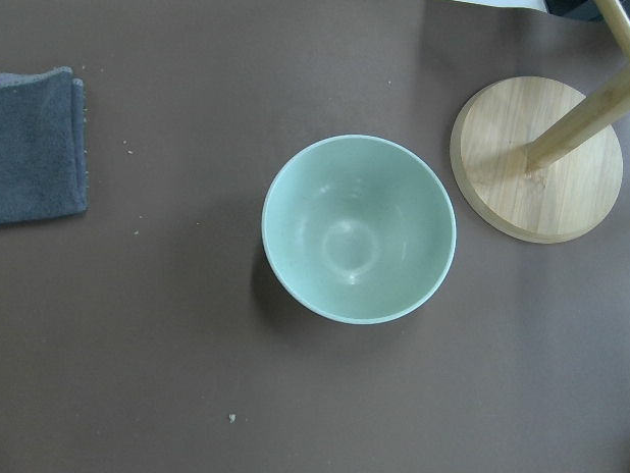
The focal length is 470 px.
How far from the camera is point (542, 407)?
35.6 cm

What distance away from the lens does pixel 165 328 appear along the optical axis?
1.149ft

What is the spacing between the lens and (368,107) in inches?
16.01

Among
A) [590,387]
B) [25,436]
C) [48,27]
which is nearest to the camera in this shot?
[25,436]

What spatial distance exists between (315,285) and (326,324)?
3.9 centimetres

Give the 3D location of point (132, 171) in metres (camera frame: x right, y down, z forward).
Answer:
(-0.146, -0.052, 0.377)

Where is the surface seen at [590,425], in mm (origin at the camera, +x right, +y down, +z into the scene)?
(210, 144, 356)

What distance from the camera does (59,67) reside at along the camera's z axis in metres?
0.394

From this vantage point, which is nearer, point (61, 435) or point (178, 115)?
point (61, 435)

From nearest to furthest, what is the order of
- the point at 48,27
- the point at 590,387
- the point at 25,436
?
the point at 25,436
the point at 590,387
the point at 48,27

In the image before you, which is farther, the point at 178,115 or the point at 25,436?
the point at 178,115

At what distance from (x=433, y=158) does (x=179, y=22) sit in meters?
0.250

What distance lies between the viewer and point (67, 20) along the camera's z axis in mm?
405

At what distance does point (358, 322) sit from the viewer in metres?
0.303

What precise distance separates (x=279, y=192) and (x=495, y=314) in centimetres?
19.6

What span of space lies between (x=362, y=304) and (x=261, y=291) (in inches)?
3.17

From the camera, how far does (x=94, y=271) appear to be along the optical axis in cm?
35.7

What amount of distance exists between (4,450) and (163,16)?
359 millimetres

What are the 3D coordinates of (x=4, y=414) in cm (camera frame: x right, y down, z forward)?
(-21.6, 12.4, 32.9)

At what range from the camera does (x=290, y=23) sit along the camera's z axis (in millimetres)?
421

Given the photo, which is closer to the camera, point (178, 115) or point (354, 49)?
point (178, 115)

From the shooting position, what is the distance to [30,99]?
1.233 ft

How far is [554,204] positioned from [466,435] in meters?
0.197
